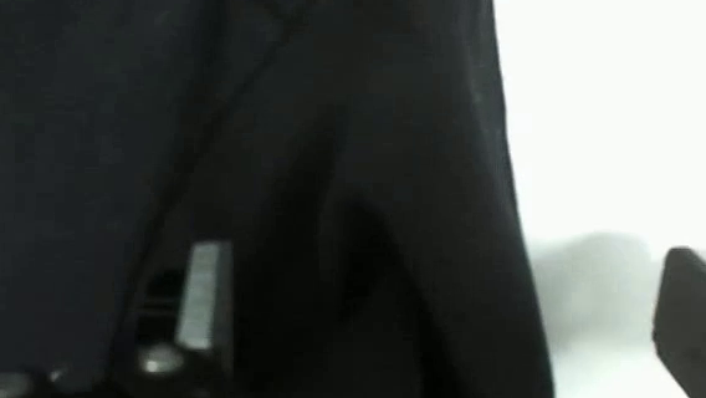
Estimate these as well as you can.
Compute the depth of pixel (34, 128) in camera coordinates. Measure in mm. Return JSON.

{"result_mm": 178}

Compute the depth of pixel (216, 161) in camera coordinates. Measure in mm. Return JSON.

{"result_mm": 174}

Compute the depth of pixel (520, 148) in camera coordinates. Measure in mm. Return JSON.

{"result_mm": 175}

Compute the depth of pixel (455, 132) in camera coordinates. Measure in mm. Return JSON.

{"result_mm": 160}

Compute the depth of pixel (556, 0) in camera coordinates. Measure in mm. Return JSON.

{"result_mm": 174}

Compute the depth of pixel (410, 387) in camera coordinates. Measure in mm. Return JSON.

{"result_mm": 162}

